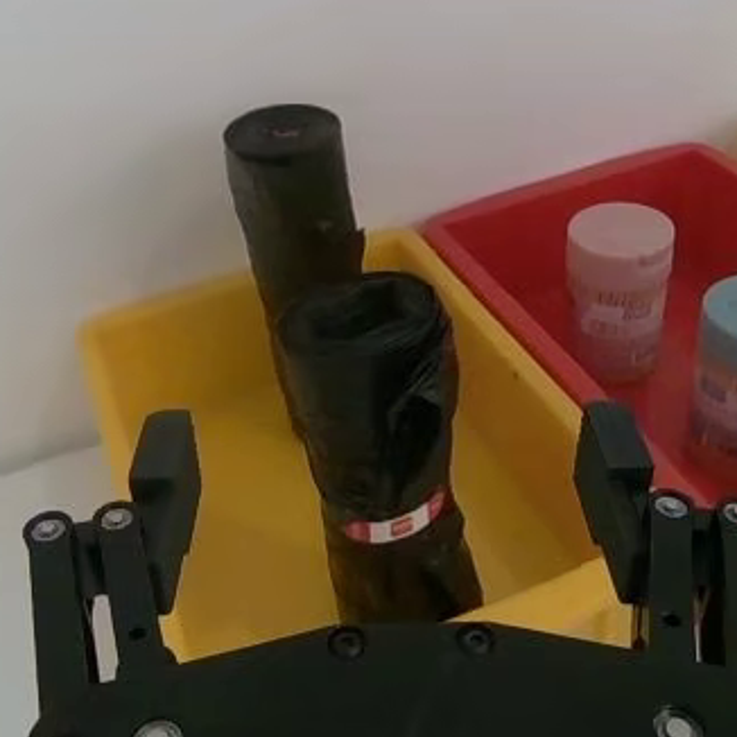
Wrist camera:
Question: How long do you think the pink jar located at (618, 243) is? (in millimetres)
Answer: 90 millimeters

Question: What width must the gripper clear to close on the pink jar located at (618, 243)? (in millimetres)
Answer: 45 millimeters

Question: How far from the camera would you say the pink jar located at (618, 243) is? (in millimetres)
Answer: 425 millimeters

